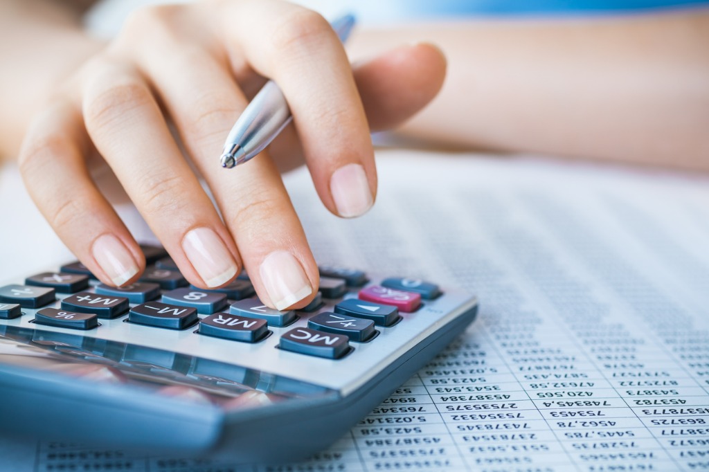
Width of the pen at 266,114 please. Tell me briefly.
My estimate is 0.9 cm.
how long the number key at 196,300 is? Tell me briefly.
I'd put the number key at 196,300 at 1.5 cm.
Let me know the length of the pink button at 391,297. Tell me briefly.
Estimated 1.4 cm.
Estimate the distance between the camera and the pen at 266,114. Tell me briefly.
Looks like 23.7 cm.
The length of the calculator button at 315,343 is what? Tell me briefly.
1.4 cm end to end.
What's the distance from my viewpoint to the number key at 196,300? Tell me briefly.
23.0 cm or so.
